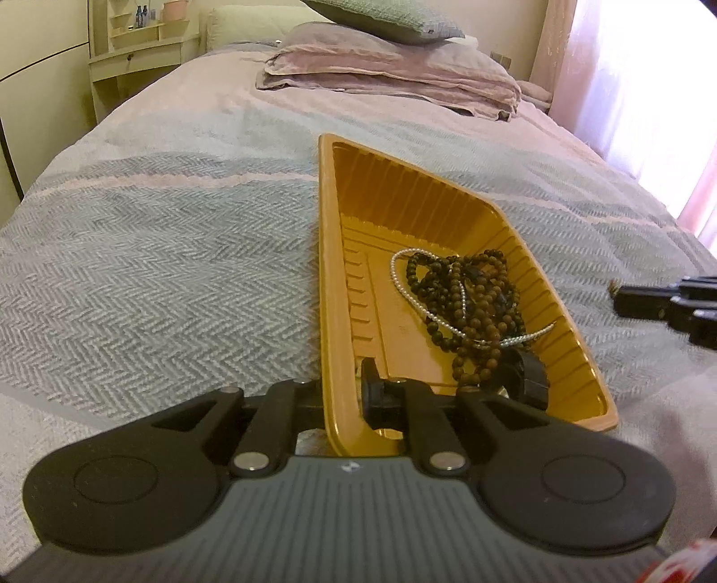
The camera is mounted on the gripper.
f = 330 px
How far into the scene is pixel 125,45, counting from the camera? I need it in centimeters. Answer in JSON.
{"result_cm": 117.9}
I'd like the distance from the camera to pixel 291,206. I need it in centimeters. Answer in JSON.
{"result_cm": 34.0}
How much distance lies between pixel 175,429 and pixel 146,285, point to point? I need it in centimeters. Answer in JSON.
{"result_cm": 21.2}
Which sits in front relative to the camera, pixel 257,258 or pixel 230,416? Answer in JSON.
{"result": "pixel 230,416"}
What depth does the camera see pixel 175,429 at? I need it in centimeters. Answer in JSON.
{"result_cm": 7.0}
How far off is pixel 257,258 from pixel 230,416? I need it in centimeters. Answer in JSON.
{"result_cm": 21.9}
What's the depth of pixel 146,285 in this frame? I need it in centimeters. Answer in JSON.
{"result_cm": 23.7}
Is pixel 361,132 less than 99 cm away from where the picture was taken? Answer in JSON.
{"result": true}
